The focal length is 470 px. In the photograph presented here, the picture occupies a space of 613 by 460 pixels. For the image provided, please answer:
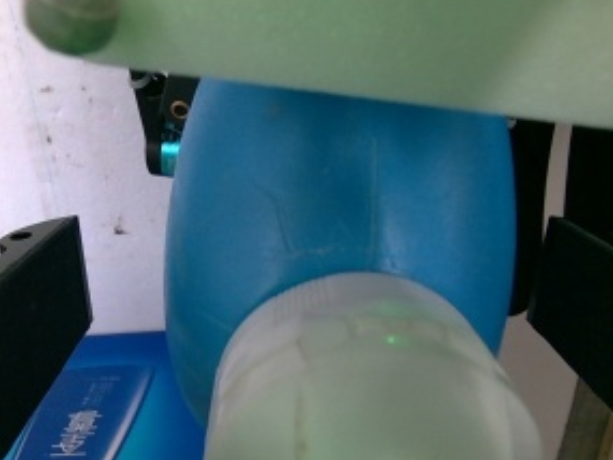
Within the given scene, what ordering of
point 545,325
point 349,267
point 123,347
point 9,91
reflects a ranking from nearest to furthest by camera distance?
point 349,267 → point 545,325 → point 9,91 → point 123,347

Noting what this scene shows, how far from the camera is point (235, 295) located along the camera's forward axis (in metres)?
0.08

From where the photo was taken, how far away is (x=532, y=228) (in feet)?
1.22

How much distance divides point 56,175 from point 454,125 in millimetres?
293

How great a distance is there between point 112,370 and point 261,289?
266 millimetres

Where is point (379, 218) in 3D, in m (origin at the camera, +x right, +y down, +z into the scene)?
(0.012, -0.002, 0.076)

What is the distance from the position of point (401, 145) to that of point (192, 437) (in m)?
0.22

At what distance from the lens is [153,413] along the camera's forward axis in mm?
260

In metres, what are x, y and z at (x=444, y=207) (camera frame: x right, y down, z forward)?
(0.023, -0.004, 0.079)

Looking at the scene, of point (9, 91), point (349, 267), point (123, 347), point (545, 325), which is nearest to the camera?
point (349, 267)

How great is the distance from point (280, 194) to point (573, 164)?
35.9 cm

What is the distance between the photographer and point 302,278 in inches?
2.96

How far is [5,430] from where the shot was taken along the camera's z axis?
2.72 inches

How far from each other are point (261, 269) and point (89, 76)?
10.46 inches

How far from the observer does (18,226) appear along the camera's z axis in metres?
0.31

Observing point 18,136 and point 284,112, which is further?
point 18,136

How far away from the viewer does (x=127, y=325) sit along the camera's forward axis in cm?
34.2

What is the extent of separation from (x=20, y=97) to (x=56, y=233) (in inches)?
9.96

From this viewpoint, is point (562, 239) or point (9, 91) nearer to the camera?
point (562, 239)

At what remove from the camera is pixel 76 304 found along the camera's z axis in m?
0.09

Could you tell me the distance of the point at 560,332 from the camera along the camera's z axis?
0.10 metres

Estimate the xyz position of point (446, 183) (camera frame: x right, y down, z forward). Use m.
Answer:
(0.023, -0.008, 0.079)

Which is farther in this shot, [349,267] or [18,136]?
[18,136]
